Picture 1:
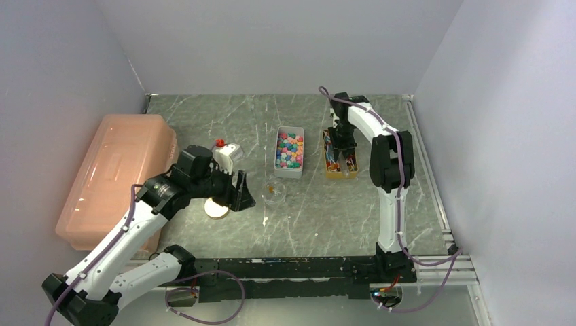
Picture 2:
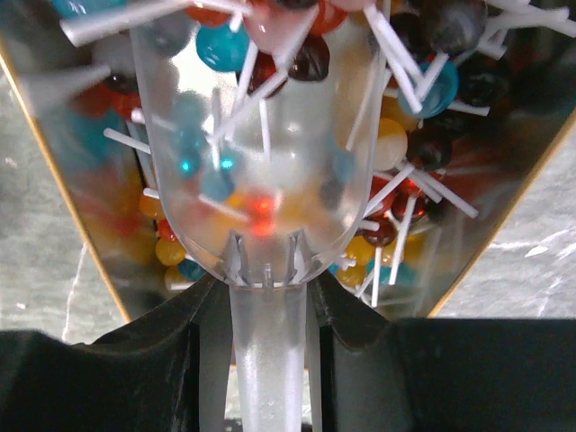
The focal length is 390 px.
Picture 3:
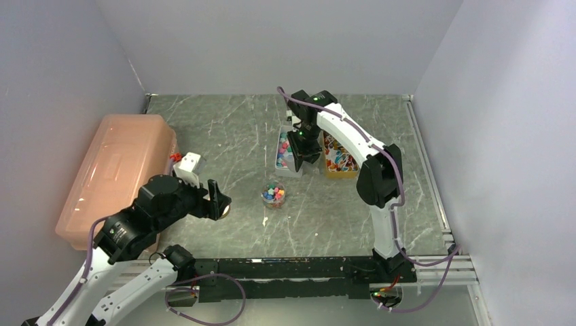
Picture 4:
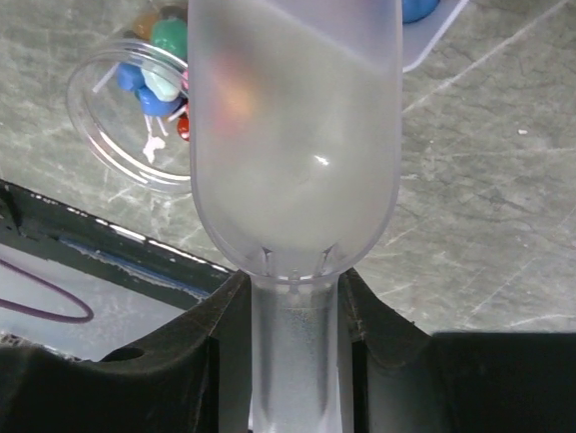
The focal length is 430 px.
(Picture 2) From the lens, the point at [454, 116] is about 12 cm away.
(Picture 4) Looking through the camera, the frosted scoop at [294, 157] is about 11 cm away.
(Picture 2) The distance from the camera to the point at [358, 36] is 9 cm.
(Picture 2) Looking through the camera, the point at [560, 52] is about 9 cm away.
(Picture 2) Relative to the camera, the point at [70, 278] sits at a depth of 22 cm.
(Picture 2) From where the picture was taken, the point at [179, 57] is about 9 cm away.
